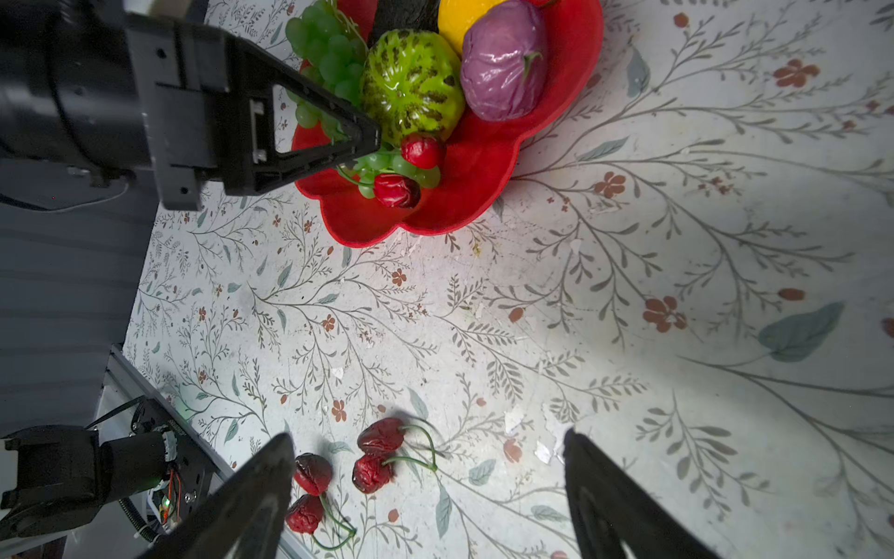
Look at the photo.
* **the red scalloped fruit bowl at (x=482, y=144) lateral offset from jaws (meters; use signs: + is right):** 0.04
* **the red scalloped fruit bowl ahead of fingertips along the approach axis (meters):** 0.19
